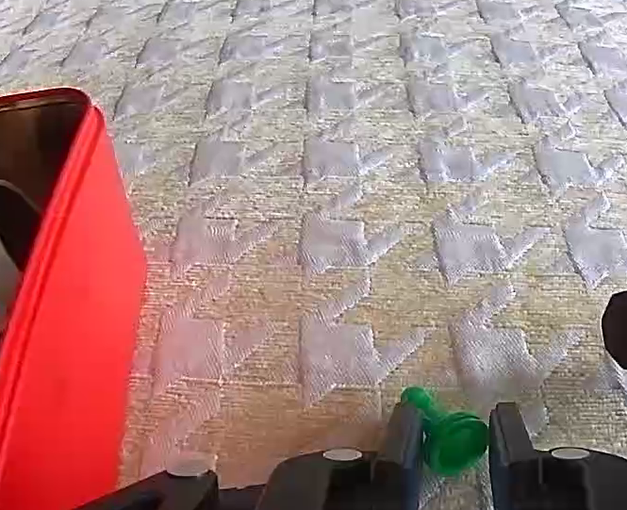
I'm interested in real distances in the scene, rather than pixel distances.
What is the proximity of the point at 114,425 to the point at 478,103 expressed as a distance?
0.193 metres

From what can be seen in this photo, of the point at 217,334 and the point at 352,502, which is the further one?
the point at 217,334

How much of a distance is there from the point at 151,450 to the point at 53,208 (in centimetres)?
6.8

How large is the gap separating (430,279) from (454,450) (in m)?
0.079

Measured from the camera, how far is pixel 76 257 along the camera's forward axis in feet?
0.539

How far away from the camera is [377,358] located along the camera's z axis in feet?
0.639

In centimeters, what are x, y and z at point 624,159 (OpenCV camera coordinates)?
(11.8, -3.7, 24.9)

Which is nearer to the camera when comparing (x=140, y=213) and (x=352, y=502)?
(x=352, y=502)

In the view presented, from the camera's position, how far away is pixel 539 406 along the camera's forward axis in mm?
177

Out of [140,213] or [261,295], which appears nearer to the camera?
[261,295]

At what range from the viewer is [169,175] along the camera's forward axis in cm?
26.5

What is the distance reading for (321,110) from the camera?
287 millimetres

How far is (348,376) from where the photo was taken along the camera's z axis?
192 mm

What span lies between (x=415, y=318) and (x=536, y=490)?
0.113 metres

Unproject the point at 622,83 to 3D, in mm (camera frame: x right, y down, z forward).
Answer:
(137, -78, 289)

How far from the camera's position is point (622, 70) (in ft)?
0.978

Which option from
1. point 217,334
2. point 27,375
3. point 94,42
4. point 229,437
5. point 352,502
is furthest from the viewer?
point 94,42

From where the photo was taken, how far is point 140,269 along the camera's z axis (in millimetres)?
221

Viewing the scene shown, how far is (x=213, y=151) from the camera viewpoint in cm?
27.3

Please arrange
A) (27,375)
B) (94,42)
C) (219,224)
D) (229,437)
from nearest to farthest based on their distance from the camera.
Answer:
(27,375) → (229,437) → (219,224) → (94,42)

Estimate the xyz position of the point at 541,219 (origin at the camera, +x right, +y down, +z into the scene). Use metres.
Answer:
(0.077, -0.012, 0.230)

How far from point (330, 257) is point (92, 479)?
0.342ft
